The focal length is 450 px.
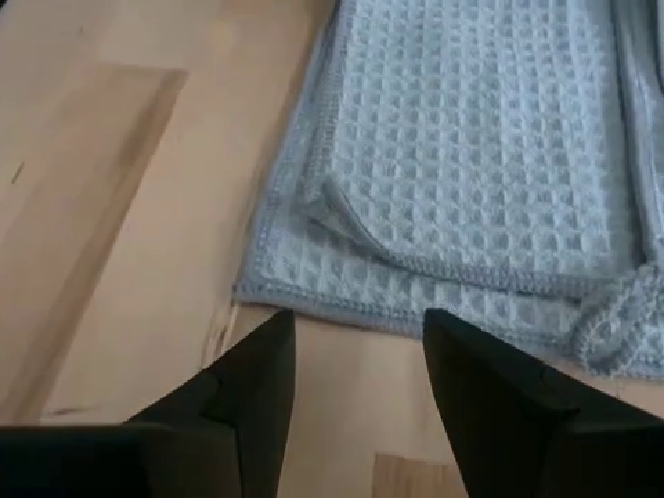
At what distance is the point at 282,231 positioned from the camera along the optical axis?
0.137m

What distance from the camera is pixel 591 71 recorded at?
0.166m

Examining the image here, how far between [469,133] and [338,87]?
0.163 feet

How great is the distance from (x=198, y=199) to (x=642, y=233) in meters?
0.137

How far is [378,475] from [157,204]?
0.345ft

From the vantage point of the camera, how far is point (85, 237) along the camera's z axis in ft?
0.463

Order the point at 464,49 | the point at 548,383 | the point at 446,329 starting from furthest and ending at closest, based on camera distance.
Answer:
the point at 464,49 → the point at 446,329 → the point at 548,383

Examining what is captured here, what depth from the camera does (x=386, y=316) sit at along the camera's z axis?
0.411 feet

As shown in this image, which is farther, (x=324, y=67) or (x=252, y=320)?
(x=324, y=67)

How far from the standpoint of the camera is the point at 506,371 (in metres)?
0.073

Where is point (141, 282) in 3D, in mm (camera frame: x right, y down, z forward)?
(-57, 10, 134)

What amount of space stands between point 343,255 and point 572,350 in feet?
0.216

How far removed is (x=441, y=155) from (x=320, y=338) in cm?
7.2

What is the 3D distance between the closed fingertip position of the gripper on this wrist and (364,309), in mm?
17

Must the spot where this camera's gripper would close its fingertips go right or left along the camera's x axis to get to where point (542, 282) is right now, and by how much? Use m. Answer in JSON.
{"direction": "right", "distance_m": 0.051}

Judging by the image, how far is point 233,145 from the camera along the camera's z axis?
0.521ft

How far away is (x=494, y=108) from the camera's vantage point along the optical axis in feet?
0.521

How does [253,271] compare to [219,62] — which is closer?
[253,271]

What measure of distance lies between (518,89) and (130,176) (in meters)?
0.139

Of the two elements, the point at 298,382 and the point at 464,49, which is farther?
the point at 464,49

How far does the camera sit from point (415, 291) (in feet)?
0.421

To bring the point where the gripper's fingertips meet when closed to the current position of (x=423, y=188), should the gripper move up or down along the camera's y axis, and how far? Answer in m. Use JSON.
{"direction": "up", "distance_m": 0.038}

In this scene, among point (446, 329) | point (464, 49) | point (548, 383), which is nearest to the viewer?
point (548, 383)

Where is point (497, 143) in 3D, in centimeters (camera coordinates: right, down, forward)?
(5.5, -3.5, 15.2)

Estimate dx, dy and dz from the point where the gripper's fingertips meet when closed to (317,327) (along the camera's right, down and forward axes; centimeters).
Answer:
(-1.2, 0.3, 1.8)

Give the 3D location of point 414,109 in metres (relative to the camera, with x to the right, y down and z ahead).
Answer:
(0.029, -0.049, 0.160)

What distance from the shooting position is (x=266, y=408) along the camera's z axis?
0.073 meters
